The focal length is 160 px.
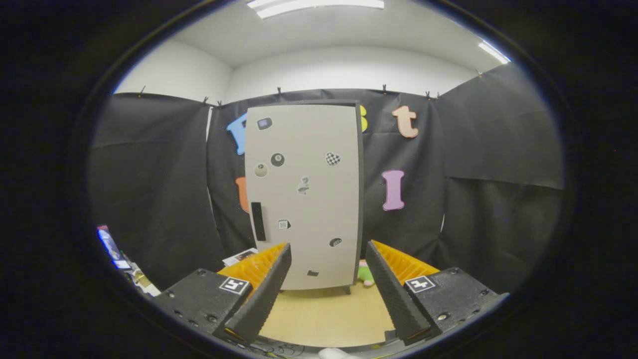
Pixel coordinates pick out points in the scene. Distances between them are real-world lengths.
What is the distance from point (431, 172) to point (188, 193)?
1.675 meters

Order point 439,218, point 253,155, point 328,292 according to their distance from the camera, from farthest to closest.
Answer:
point 439,218, point 328,292, point 253,155

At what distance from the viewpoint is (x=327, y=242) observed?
1.520 feet

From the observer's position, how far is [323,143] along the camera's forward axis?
431 mm

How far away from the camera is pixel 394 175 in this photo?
990 mm

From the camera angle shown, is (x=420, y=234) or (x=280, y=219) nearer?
(x=280, y=219)

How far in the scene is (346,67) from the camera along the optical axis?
1.024 meters

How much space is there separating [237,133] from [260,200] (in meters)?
0.811

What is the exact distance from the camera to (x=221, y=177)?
96.5 centimetres

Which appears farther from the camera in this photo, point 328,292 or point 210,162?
point 210,162

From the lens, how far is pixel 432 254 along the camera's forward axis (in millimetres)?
933

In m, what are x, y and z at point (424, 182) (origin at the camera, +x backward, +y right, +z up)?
(-0.957, 0.698, -0.006)

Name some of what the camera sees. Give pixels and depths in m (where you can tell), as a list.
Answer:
- dark vertical handle (257, 221): 0.426 m
- shoe cabinet (304, 194): 0.441 m
- light wooden floor (324, 314)

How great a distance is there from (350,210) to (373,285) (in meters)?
0.618

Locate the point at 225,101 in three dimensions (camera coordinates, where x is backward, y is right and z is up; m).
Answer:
(-1.004, -0.841, 0.777)

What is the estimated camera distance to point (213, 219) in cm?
96.0

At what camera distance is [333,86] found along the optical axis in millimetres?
1032

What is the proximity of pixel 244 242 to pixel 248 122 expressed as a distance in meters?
1.006
